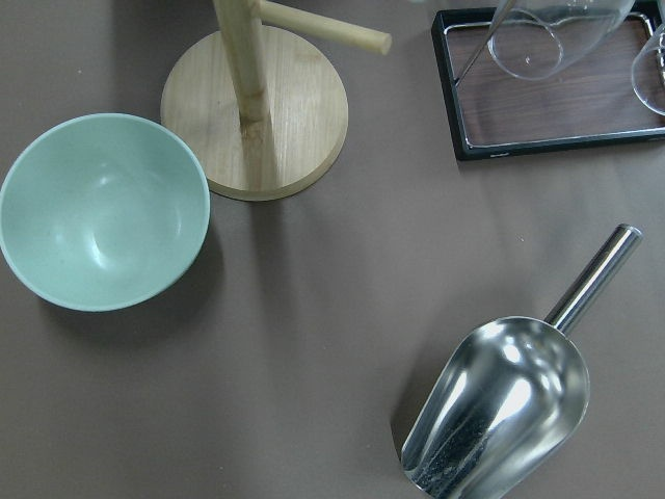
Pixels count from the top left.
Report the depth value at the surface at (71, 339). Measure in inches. 13.7 in
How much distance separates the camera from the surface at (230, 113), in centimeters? 38.1 cm
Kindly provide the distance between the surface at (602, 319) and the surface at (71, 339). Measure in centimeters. 40.5 cm
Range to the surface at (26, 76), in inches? 15.1 in
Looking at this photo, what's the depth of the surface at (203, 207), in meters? 0.322 m
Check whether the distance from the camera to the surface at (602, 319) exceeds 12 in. Yes
